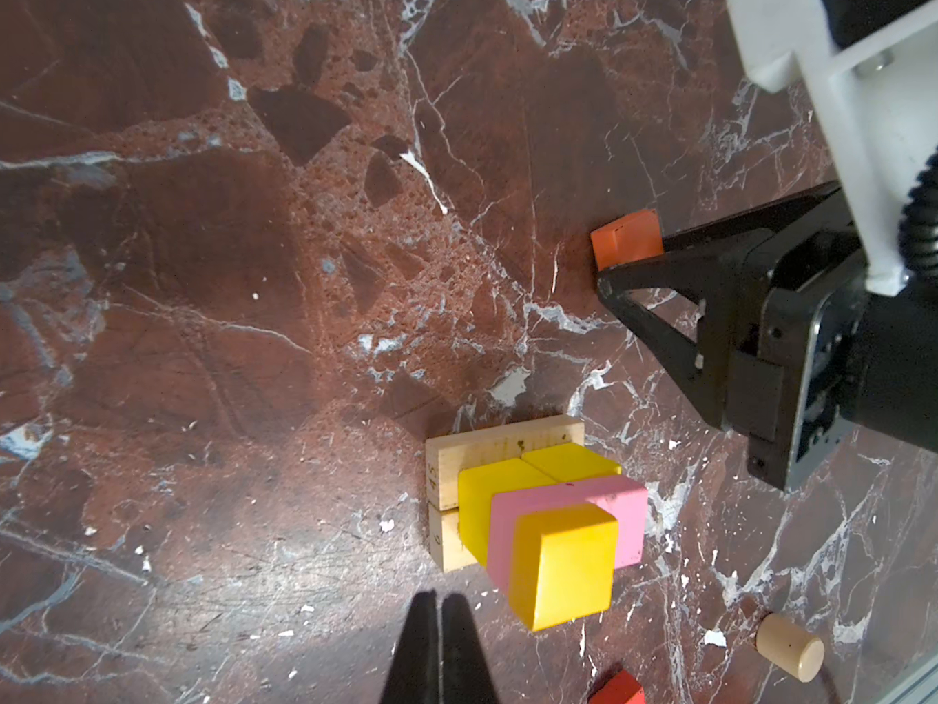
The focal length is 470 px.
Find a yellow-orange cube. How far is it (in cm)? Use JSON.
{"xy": [562, 576], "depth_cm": 14.0}
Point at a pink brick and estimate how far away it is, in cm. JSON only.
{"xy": [617, 492], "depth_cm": 16.8}
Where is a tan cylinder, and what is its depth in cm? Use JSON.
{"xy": [791, 647], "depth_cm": 31.5}
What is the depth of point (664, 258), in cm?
17.9
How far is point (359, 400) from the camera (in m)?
0.184
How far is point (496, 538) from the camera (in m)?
0.160
